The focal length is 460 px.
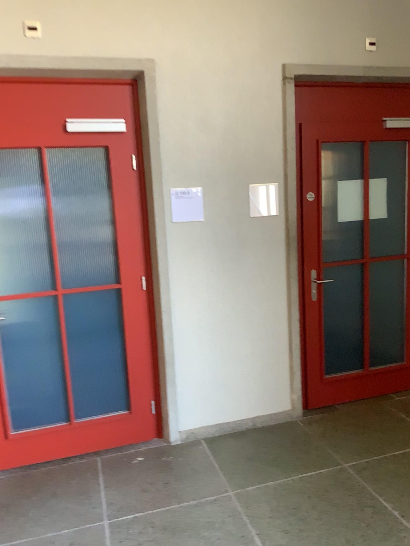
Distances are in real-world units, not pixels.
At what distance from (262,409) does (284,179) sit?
1.65m

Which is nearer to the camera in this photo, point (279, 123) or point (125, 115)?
point (125, 115)

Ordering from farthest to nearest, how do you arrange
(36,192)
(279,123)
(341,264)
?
(341,264)
(279,123)
(36,192)

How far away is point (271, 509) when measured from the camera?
2.37m

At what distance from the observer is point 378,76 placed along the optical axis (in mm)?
3199

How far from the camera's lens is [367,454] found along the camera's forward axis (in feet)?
9.24

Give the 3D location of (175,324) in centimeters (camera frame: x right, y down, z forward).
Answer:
(-19, 38, 303)

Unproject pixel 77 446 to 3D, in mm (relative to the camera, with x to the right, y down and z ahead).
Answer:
(-835, 1175, 2988)

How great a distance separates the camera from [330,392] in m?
3.51

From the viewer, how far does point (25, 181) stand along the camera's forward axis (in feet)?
11.8

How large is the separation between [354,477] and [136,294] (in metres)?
1.70

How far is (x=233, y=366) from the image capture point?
10.5 ft

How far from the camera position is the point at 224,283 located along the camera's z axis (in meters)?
3.09

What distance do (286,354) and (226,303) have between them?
625 mm

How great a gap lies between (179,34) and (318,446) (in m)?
2.74

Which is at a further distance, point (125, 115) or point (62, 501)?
point (125, 115)

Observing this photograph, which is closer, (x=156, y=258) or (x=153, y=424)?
(x=156, y=258)

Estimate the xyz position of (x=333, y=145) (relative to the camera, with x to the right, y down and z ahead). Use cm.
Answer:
(93, -88, 327)

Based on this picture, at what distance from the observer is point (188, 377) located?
10.2 feet

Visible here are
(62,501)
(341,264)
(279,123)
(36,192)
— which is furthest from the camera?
(341,264)

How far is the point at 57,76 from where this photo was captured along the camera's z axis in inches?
105

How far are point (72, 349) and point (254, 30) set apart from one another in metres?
2.35

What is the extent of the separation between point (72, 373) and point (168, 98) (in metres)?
1.84
